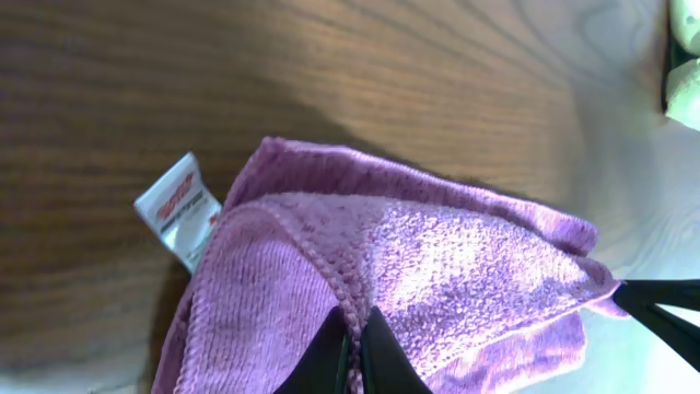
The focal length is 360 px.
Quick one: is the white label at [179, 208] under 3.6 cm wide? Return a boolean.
true
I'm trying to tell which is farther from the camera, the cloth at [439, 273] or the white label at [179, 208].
the cloth
